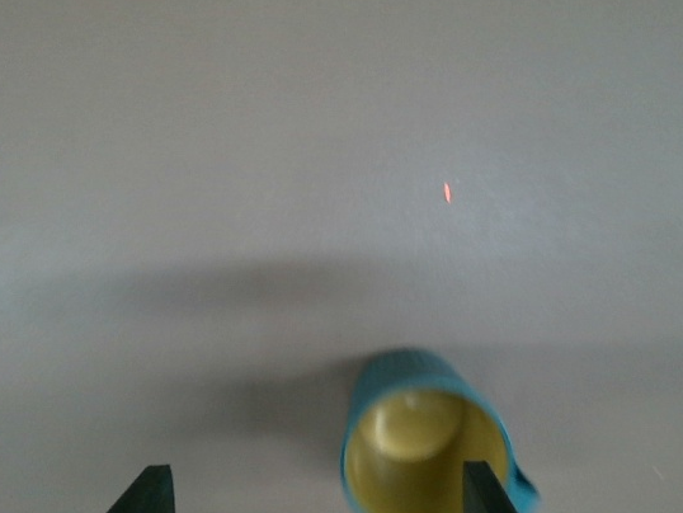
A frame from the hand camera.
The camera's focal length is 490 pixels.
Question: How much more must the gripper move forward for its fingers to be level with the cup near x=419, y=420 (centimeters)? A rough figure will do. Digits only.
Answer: 15

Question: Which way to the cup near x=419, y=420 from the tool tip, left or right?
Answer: right

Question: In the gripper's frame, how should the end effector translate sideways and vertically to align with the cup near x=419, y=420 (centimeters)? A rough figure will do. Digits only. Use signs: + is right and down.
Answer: [6, 4]

